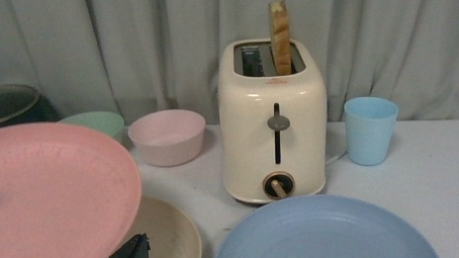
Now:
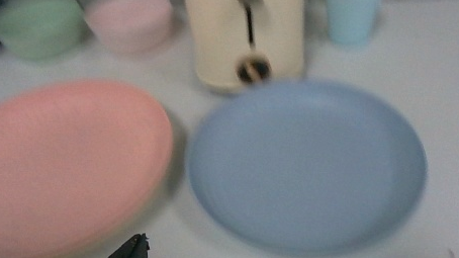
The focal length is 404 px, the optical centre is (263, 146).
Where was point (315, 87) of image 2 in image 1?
[337, 204]
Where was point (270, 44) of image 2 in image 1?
[295, 164]
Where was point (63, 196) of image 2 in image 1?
out of view
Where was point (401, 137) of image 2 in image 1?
[421, 256]
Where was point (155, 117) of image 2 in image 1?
[185, 228]
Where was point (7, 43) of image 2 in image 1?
hidden
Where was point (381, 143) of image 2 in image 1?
out of view
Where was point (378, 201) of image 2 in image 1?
out of view
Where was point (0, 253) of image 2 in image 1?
out of view
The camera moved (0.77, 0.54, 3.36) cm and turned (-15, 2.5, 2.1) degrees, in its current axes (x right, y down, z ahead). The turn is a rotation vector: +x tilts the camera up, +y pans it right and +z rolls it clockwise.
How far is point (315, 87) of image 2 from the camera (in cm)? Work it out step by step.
Match in image 1: (337, 204)
Lens distortion: small
With the camera's turn undone = (337, 204) rotated by (15, -2.5, -2.1) degrees = (319, 95)
Shift in y = 95 - 87 = 8 px, too small to triangulate
Estimated depth ~ 46.0 cm
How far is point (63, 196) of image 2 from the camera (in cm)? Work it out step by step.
Match in image 1: out of view, so can't triangulate
Estimated depth ~ 38.3 cm
